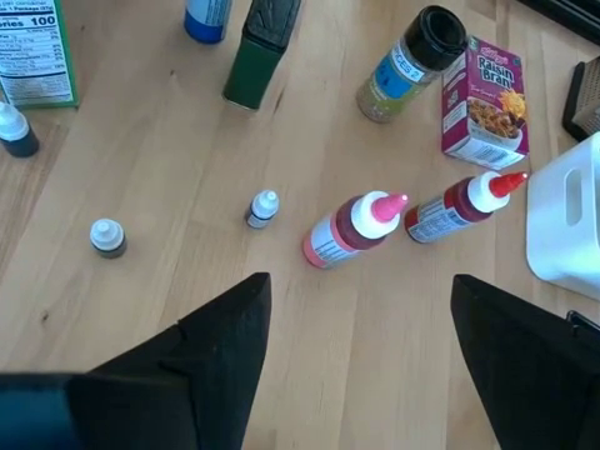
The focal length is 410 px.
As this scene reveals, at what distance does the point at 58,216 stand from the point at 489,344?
11.02 inches

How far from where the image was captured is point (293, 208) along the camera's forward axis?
13.09 inches

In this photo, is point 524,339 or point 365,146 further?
point 365,146

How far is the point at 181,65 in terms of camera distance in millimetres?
337

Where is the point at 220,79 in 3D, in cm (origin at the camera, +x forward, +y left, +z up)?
(34.4, 6.6, 12.2)

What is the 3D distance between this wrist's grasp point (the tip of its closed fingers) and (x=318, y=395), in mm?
217

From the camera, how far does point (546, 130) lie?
464 millimetres

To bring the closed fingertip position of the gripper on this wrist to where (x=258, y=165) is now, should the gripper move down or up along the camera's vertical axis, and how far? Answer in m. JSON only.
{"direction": "up", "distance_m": 0.066}

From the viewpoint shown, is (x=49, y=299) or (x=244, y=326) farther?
(x=49, y=299)

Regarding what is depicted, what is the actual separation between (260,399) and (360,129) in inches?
9.61

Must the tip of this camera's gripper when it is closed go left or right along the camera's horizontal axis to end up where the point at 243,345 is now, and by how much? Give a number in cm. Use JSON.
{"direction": "left", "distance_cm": 2.9}

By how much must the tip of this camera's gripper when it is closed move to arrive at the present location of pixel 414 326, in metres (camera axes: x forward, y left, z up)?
(0.229, -0.078, -0.068)

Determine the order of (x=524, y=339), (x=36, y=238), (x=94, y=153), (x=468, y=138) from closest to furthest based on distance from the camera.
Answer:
(x=524, y=339) < (x=36, y=238) < (x=94, y=153) < (x=468, y=138)

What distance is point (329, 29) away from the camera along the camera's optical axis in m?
0.398

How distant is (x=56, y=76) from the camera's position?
26.5 centimetres

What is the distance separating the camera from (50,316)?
26.2cm

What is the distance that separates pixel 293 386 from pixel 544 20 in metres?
0.569

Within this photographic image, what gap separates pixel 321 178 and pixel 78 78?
19.8 centimetres

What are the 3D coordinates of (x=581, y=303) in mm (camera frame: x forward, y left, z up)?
(404, -296, -82)

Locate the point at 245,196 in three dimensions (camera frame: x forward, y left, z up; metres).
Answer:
(0.322, 0.042, 0.022)

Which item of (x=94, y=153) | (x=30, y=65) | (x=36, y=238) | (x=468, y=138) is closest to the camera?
(x=30, y=65)

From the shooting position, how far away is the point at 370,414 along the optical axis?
0.305 metres

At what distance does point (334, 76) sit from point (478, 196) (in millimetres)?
183

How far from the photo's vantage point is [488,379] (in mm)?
86

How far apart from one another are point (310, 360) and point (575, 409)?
256 millimetres

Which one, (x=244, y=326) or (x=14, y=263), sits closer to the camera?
(x=244, y=326)

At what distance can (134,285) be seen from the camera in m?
0.281
